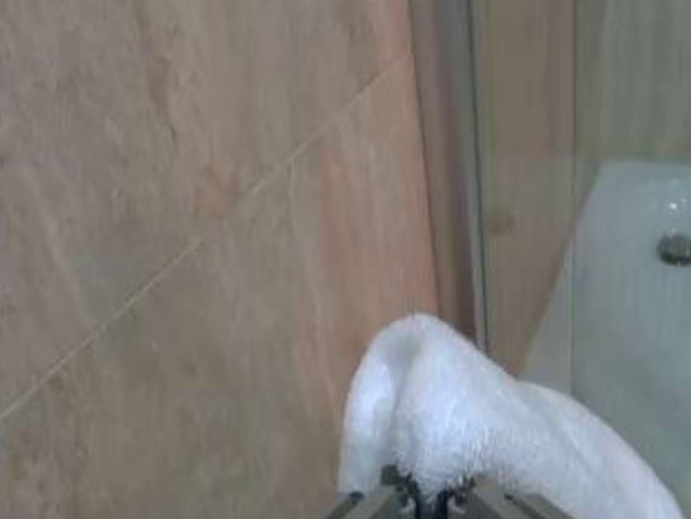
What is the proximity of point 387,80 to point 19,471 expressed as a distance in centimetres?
28.6

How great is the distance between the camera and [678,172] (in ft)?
1.211

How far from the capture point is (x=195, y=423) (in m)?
0.300

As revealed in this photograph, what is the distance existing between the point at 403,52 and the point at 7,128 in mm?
271

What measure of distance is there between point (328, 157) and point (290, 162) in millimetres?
36

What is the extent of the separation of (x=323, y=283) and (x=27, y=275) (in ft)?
0.602

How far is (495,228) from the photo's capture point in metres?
0.456

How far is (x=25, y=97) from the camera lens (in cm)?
21.8

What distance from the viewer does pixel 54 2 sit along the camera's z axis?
0.222m

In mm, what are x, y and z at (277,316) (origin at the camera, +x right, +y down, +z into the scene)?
(-41, 27, 340)

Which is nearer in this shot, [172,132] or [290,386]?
[172,132]

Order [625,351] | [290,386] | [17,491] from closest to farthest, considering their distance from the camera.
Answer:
[17,491], [290,386], [625,351]

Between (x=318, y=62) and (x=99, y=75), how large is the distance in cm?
13.9

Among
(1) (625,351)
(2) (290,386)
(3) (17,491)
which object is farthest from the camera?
(1) (625,351)

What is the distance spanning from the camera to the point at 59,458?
24.3cm

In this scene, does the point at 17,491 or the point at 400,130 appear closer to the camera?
the point at 17,491

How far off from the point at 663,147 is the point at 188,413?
1.116ft

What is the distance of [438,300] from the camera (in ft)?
1.637

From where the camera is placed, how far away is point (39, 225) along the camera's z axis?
227 mm

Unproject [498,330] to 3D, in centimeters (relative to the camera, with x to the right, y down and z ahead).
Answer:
(14.2, 4.9, 49.1)

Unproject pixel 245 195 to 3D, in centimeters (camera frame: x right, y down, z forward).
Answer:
(-5.4, -2.6, 30.9)

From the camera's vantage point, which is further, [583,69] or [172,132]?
[583,69]

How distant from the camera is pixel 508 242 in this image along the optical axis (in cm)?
45.5
